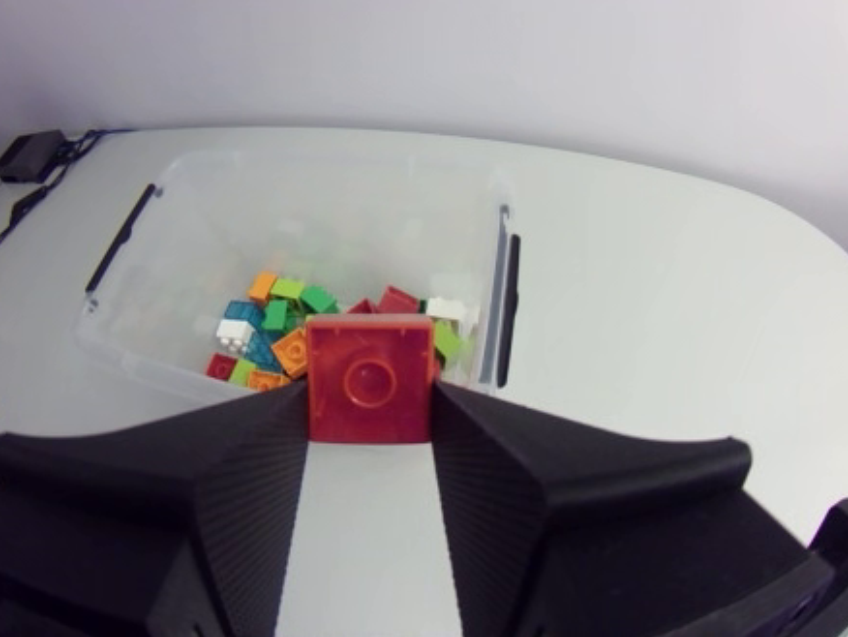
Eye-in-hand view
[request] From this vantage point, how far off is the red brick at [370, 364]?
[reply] 10.8 cm
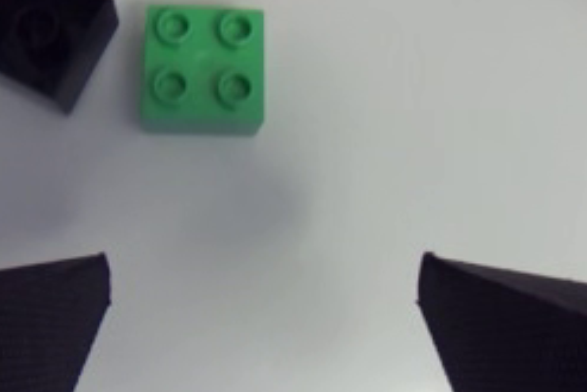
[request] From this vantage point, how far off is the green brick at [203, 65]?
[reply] 13.7 cm
